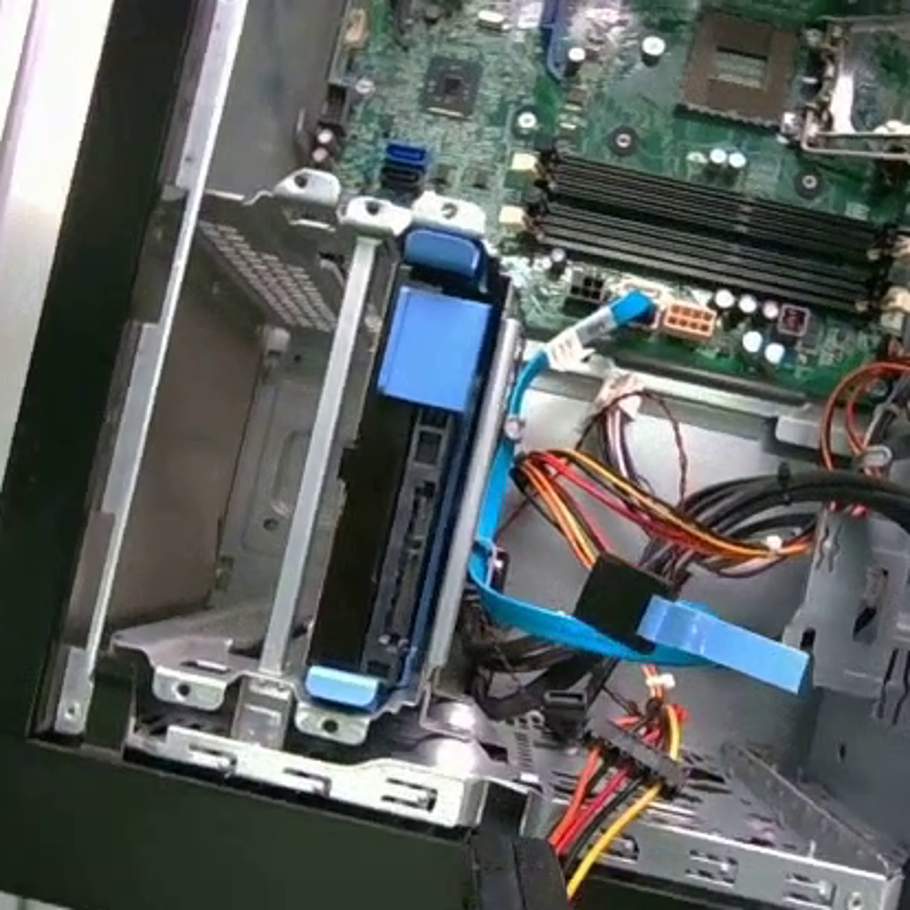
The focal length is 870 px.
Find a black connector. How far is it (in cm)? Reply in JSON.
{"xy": [645, 759], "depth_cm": 18.9}
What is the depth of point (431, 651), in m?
0.215
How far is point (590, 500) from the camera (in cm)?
35.5
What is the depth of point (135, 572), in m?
0.259
